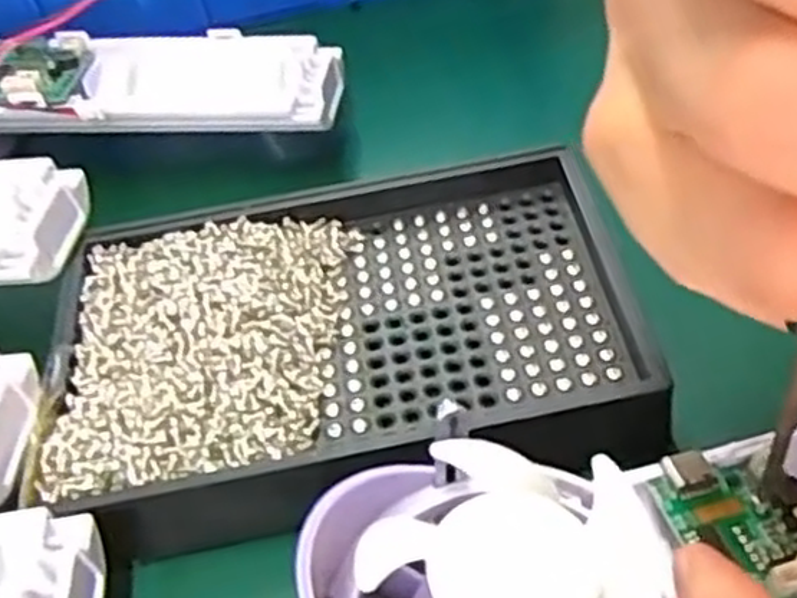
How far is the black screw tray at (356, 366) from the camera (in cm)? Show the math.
Edges: (21, 492), (667, 366)
Real span ≈ 16.0 cm
Span in pixels = √((667 - 21)² + (492 - 366)²) = 658 px
Focal length ≈ 940 px
Distance = focal length × real span / span in pixels = 940 × 16.0 / 658 = 22.9 cm
